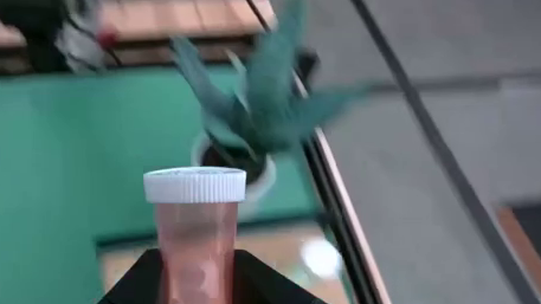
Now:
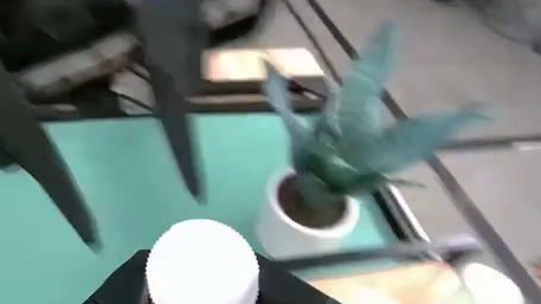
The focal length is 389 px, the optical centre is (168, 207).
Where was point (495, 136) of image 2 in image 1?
[484, 73]
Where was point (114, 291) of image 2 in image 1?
on the gripper
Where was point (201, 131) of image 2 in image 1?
[146, 88]
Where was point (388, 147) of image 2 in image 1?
[293, 118]
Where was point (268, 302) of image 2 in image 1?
on the gripper
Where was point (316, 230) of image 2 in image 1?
hidden
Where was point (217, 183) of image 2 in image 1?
[156, 142]
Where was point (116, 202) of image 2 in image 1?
[59, 161]
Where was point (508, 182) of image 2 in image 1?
[488, 122]
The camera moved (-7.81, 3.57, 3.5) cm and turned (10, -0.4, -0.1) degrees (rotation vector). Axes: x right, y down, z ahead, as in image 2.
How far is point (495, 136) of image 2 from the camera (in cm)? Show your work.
Same point in image 1: (484, 73)
Lens distortion: too large to triangulate
Depth ≈ 195.1 cm
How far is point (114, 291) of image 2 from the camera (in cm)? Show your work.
Same point in image 1: it moves with the camera, so can't triangulate
Depth ≈ 7.9 cm
